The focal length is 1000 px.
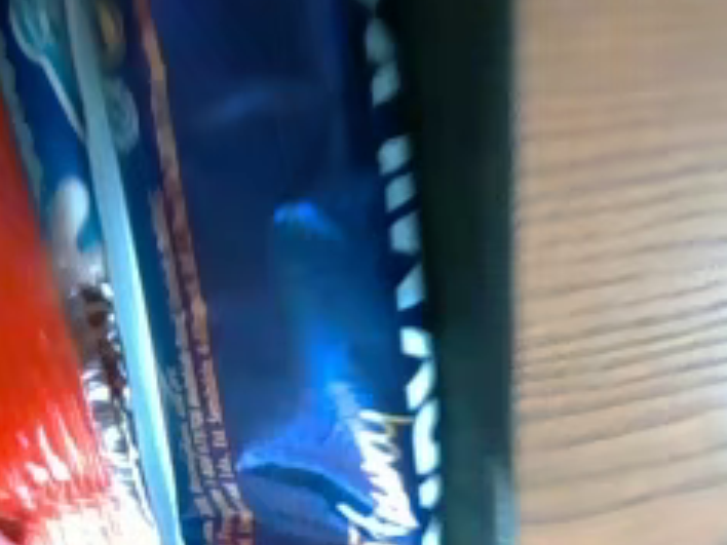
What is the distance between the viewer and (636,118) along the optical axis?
203 mm

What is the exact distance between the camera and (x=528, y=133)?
19.3 cm

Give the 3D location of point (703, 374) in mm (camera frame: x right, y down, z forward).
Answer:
(78, 23, 237)

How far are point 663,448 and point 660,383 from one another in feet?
0.059

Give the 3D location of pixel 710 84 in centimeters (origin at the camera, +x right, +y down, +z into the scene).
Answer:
(7.0, -3.8, 20.8)

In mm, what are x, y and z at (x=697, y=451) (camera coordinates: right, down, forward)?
(79, 42, 246)

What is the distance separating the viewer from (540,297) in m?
0.208

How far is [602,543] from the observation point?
0.242 metres

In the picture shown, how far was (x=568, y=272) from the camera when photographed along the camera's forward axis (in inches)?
8.23

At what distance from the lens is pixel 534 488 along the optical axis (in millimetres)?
226

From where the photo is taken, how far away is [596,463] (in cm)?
23.2

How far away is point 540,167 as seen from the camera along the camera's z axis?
0.197 metres

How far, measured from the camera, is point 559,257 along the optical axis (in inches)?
8.12
